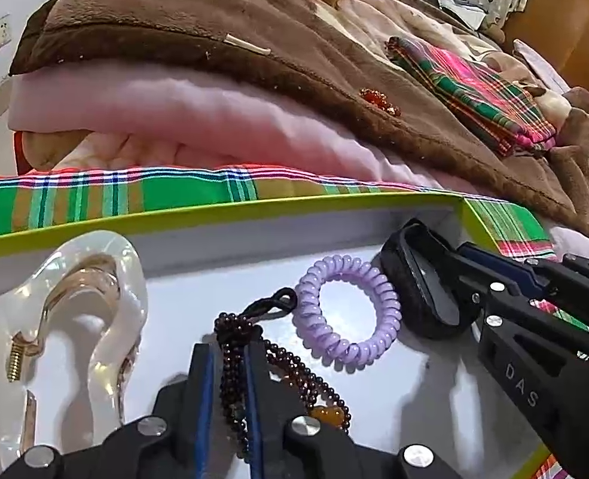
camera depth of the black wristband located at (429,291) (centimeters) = 17
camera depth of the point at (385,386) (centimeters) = 15
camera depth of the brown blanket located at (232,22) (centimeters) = 30
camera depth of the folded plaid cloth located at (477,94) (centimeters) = 54
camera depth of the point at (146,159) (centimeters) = 31
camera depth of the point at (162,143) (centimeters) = 29
